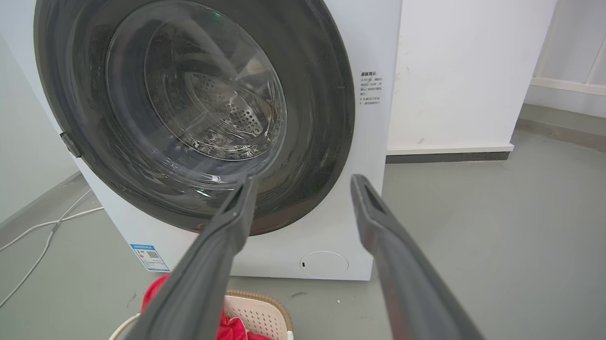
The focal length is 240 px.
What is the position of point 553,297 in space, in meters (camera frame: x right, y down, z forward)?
(0.568, 0.289, 0.516)

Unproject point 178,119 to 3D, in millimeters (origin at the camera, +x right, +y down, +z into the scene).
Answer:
(-239, -97, 451)

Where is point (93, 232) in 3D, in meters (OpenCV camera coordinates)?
(-0.813, 0.241, 0.888)

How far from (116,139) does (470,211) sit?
3.163 feet

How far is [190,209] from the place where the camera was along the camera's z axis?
47.2cm

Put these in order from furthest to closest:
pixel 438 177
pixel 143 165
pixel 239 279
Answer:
pixel 438 177, pixel 239 279, pixel 143 165

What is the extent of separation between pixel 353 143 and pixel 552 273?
2.071 feet

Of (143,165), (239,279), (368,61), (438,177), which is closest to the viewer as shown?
(368,61)

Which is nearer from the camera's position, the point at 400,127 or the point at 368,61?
the point at 368,61

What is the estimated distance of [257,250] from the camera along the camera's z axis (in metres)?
0.569

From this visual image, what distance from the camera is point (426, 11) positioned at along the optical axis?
0.783m

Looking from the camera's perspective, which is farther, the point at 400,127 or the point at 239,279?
the point at 400,127

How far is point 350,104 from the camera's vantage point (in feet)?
1.030

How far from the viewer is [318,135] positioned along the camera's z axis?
0.353 m

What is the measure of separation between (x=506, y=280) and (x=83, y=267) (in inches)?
47.98

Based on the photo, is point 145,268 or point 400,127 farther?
point 400,127

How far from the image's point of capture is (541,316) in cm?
48.8

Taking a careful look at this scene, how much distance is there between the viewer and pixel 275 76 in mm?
342

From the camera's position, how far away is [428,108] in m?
0.951

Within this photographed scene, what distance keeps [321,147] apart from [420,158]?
2.797 ft

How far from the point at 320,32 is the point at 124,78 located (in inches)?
13.24

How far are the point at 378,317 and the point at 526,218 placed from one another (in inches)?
22.76

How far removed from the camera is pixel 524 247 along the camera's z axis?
25.11 inches
